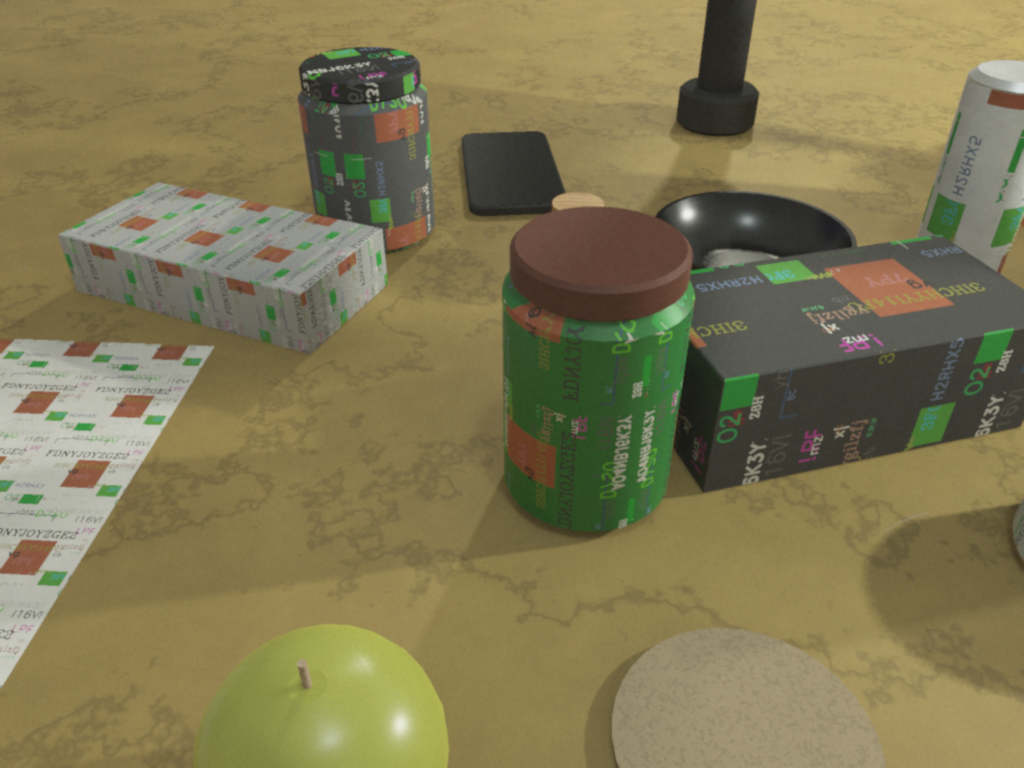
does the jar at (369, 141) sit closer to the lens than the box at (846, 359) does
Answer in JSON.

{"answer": false}

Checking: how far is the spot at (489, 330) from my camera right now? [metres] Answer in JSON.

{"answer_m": 0.504}

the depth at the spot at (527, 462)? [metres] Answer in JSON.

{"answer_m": 0.357}

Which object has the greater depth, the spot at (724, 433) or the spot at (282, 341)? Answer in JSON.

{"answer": "spot at (282, 341)"}

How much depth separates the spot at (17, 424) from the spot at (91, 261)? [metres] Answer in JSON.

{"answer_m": 0.085}

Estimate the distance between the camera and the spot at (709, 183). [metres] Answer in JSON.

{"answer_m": 0.677}

